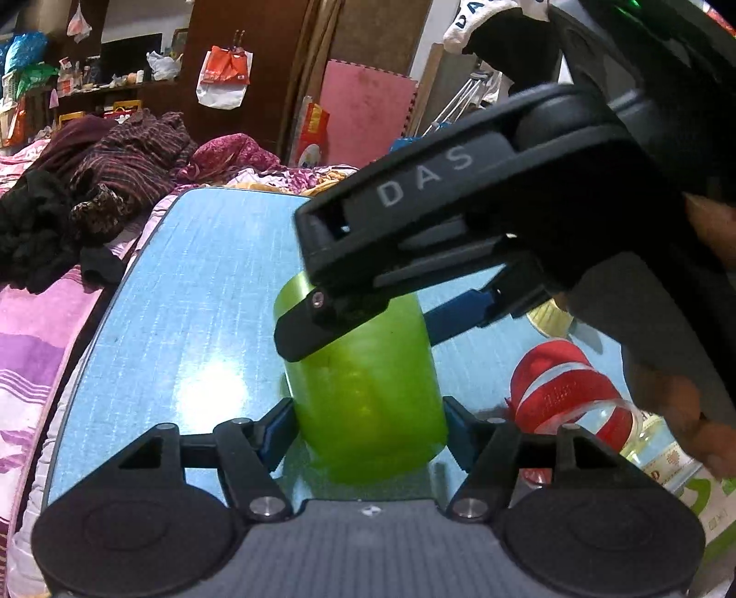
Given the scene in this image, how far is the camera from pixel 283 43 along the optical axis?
1.564 m

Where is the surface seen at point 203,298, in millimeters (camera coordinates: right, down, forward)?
(-107, -20, 204)

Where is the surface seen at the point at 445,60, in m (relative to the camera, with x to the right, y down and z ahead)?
(0.596, -2.065, 1.998)

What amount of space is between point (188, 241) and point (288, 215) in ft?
0.343

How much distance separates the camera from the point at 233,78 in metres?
1.609

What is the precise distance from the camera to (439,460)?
16.9cm

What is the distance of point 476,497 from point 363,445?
0.058 metres

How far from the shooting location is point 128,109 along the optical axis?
5.133ft

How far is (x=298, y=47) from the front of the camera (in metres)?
1.636

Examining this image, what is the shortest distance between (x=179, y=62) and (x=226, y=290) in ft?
8.317

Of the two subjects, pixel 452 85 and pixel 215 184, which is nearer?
pixel 215 184

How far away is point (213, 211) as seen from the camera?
0.943 ft

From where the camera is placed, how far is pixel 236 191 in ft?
1.080

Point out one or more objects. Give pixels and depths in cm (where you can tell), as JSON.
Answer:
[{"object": "blue tabletop", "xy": [192, 321], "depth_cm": 18.8}, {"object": "red label", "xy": [566, 391], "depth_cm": 14.6}, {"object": "white cloth", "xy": [479, 22]}, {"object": "green cup", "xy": [368, 391], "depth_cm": 11.7}]

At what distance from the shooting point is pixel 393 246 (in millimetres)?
69

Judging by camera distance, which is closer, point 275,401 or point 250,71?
point 275,401

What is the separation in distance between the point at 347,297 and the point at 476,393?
15.1 cm

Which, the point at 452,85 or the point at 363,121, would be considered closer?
the point at 452,85
